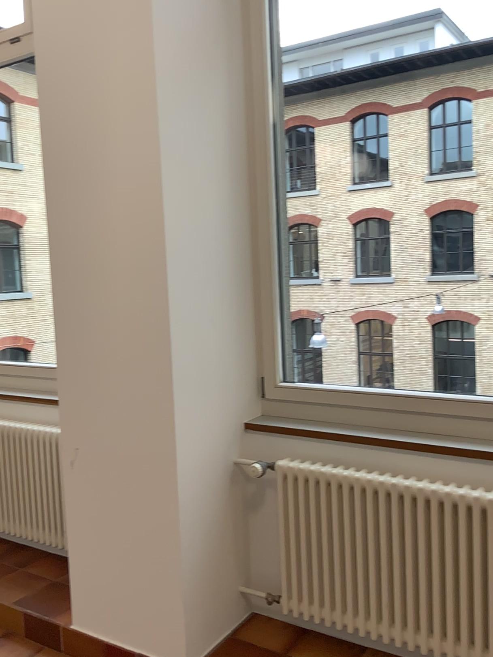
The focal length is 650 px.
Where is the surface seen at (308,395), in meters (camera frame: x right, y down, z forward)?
(0.25, 0.27, 2.66)

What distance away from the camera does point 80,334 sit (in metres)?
2.54

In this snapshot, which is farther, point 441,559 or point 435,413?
point 435,413

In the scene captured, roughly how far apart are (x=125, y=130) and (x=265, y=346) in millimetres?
1010

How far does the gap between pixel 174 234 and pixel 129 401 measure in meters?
0.66

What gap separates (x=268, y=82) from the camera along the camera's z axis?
2.57 m

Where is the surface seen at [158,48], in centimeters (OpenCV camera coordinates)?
(-30, -96, 219)

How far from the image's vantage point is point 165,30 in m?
2.20

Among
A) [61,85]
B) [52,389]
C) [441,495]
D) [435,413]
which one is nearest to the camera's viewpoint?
[441,495]

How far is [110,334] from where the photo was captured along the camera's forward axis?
247cm

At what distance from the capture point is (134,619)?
101 inches

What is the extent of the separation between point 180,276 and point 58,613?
1617mm

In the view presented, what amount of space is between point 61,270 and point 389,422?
139 cm

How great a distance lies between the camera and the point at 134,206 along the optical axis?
7.61ft

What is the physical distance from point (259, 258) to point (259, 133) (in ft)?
1.63

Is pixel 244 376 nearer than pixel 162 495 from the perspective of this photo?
No

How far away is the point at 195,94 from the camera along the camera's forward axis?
2.33 meters

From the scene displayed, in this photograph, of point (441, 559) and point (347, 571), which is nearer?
point (441, 559)

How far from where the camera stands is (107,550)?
2613 millimetres

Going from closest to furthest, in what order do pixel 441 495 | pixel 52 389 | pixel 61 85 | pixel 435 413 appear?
pixel 441 495 < pixel 435 413 < pixel 61 85 < pixel 52 389

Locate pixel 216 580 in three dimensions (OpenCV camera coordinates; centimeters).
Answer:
(-11, 97, 253)

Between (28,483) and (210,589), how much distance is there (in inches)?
53.4

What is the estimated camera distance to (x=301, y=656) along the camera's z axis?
243 centimetres
